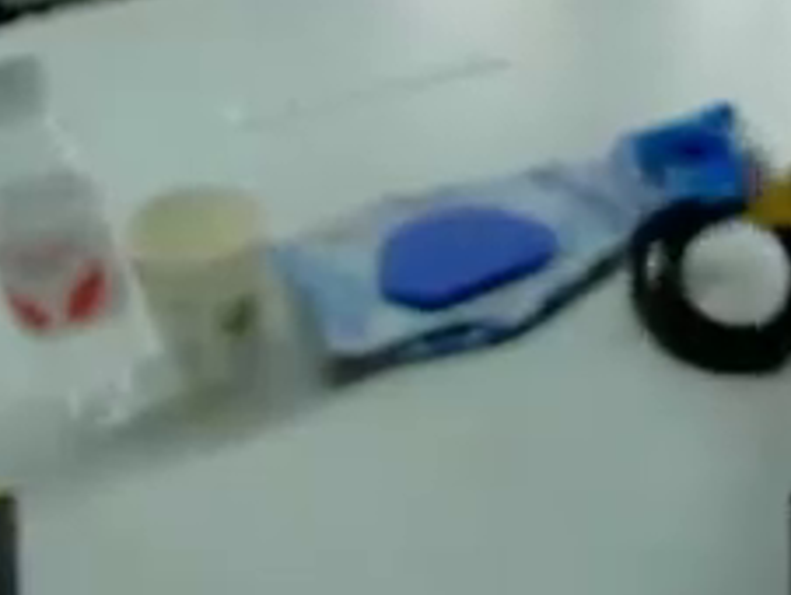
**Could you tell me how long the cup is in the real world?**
Best guess, 92 mm.

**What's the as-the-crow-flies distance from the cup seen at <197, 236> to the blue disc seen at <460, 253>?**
approx 157 mm

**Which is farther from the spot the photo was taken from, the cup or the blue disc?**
It would be the blue disc.

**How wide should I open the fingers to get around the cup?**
I'd say 55 mm.

